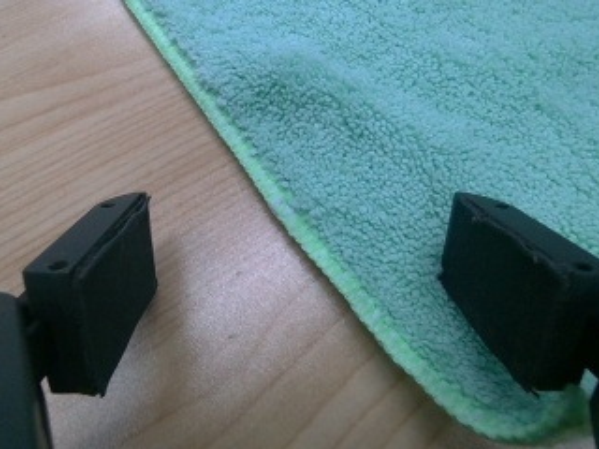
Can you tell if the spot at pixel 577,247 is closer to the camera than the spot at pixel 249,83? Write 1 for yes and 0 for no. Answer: 1
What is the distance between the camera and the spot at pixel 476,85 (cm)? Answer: Roughly 12.1 centimeters
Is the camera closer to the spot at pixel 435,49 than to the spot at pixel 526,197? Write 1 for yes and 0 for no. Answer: 0
